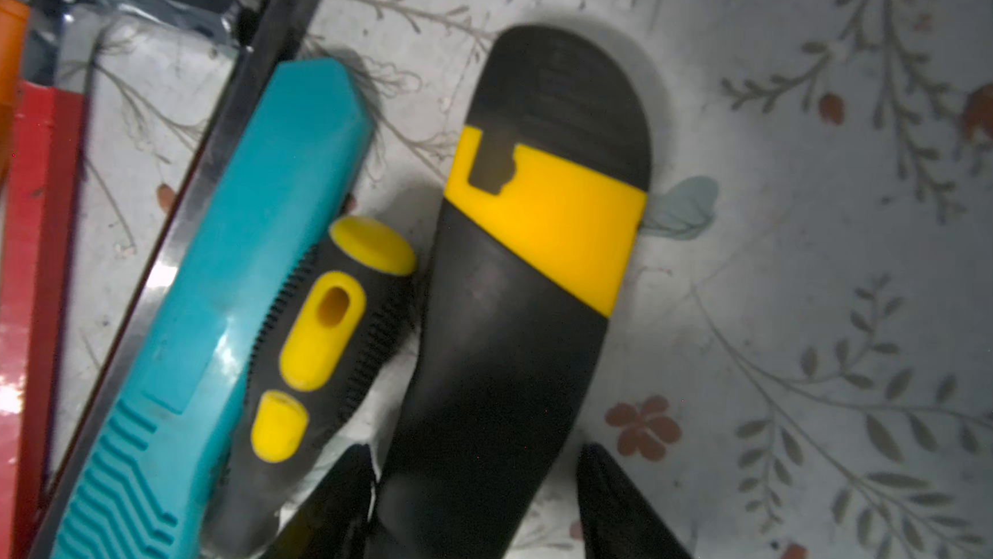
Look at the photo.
**Question:** If the photo were rotated 180 degrees, would the teal cutter be to the left or right of the black-and-yellow handle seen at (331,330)?
**Answer:** right

**Question:** After turning the image 90 degrees counterclockwise, is the black-and-yellow handle above or below the teal cutter?
**Answer:** above

